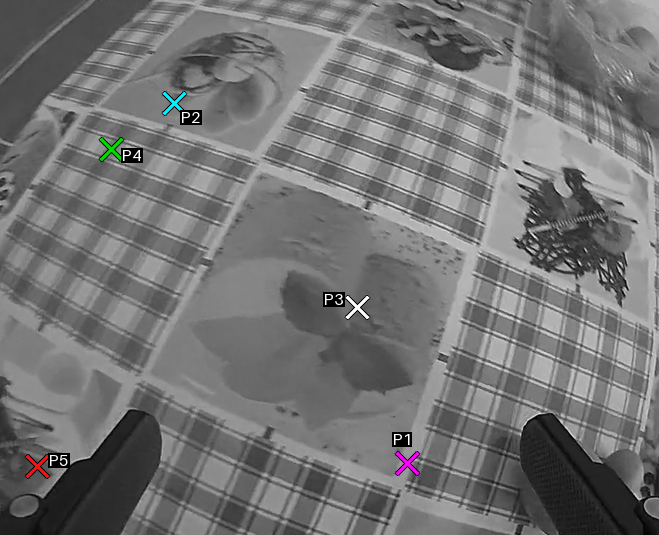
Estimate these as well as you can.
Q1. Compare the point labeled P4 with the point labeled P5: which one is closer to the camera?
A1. the point labeled P5

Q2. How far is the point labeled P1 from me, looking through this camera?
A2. 16.7 centimetres

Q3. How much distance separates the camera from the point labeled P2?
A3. 23.8 centimetres

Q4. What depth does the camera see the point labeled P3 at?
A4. 19.4 centimetres

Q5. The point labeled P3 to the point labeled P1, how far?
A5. 7.3 centimetres

